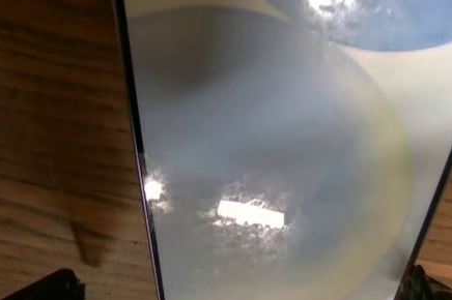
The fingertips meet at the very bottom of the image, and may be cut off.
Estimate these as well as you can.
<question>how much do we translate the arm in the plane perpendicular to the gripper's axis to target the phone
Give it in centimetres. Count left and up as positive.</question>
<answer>(-1.4, 5.7)</answer>
